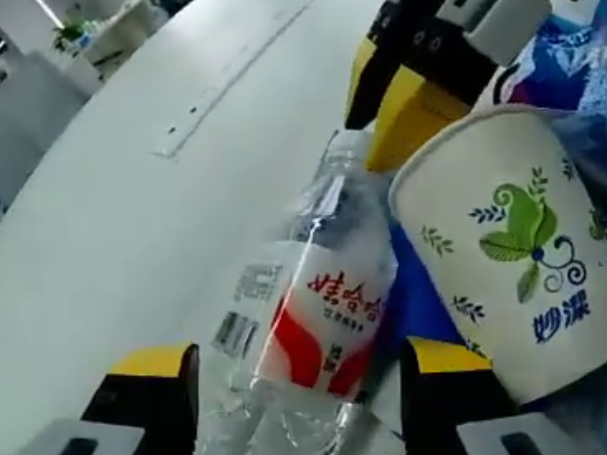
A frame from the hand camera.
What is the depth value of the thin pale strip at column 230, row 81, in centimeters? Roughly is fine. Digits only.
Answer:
36
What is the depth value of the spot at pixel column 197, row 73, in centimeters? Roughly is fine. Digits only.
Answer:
43
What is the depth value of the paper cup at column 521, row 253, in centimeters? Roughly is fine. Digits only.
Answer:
8
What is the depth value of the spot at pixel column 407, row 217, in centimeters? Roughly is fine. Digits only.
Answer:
11
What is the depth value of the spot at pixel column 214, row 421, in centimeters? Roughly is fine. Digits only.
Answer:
16
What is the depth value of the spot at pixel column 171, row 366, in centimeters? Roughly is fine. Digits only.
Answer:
9
